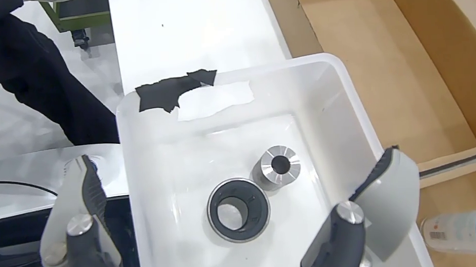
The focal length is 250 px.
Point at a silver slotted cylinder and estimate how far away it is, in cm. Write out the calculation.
Position in the image: (276, 169)
Opposite edges: (262, 155), (290, 182)
Span in the image = √((290 − 262)² + (182 − 155)²) = 39 px
Physical span ≈ 3.6 cm
Distance from the camera = focal length × physical span ÷ span in the image = 250 × 3.6 ÷ 39 = 23.1 cm
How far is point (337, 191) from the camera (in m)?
0.255
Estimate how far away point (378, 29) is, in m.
0.348
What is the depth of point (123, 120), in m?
0.190
